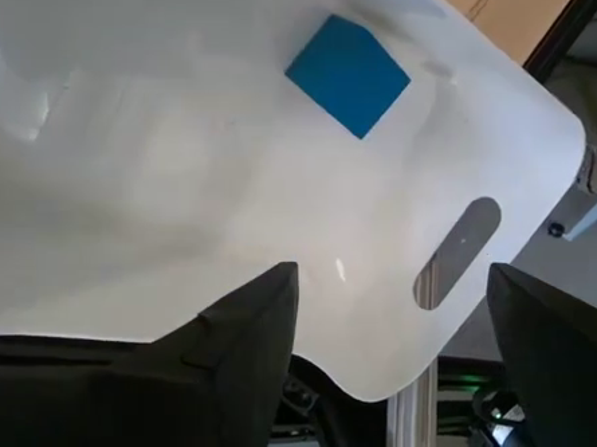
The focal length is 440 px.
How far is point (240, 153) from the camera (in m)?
0.183
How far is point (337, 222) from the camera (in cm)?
22.7
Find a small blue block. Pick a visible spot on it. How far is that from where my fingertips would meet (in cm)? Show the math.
Where the fingertips would meet: at (401, 285), depth: about 11.0 cm
Small blue block: at (345, 70), depth: about 16.8 cm
Ahead = object depth - fingertip depth = 16.8 - 11.0 = 5.8 cm
Right of the fingertips: about -1.6 cm
Down from the fingertips: about -7.3 cm
Distance = sqrt(ahead^2 + right^2 + down^2) = sqrt(5.8^2 + (-1.6)^2 + (-7.3)^2) = 9.5 cm
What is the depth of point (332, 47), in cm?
16.7
